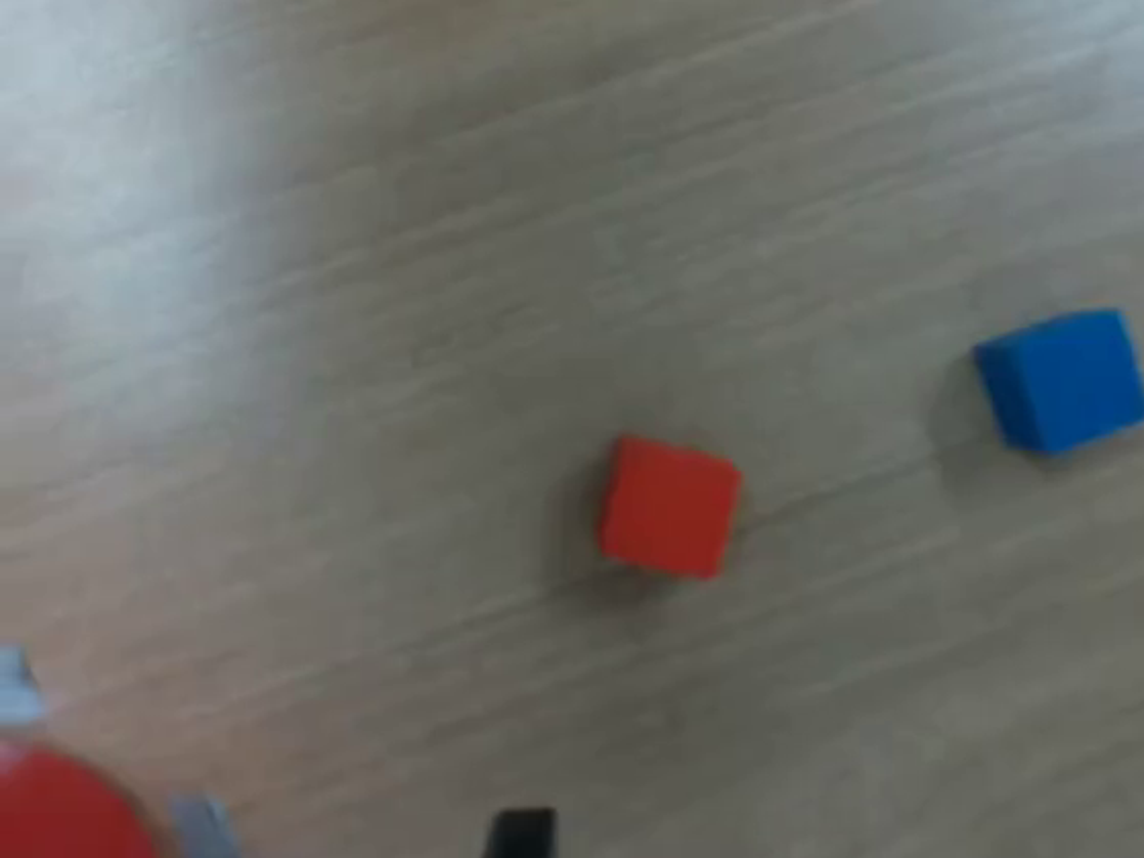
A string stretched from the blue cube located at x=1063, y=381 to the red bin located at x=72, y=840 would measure 9 in.
